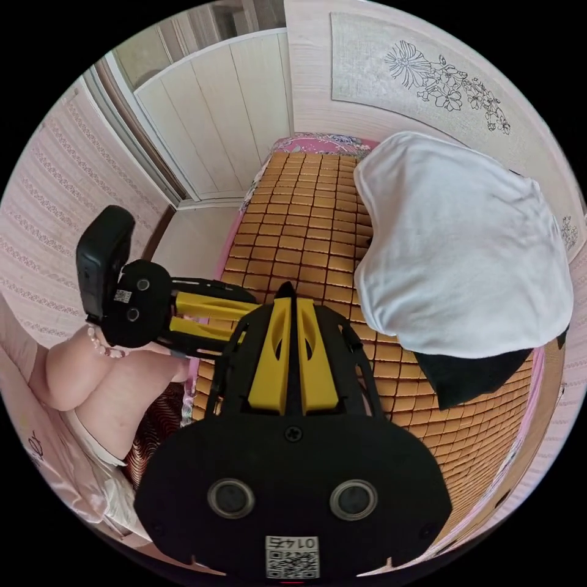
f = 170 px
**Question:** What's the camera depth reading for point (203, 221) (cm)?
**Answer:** 104.2 centimeters

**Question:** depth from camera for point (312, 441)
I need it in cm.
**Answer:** 4.1 centimeters

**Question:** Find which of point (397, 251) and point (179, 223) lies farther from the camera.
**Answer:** point (179, 223)

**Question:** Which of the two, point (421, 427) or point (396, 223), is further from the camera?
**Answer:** point (421, 427)

